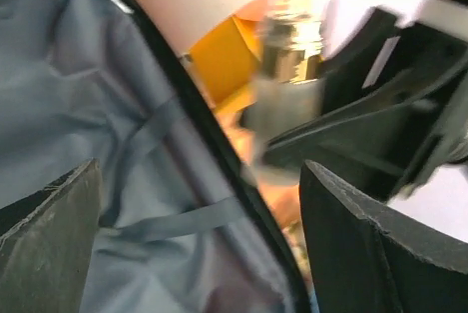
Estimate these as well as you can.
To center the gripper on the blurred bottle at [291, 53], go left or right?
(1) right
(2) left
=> 1
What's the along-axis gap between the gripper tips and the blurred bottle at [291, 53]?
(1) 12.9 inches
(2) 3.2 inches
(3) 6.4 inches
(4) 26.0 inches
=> 2
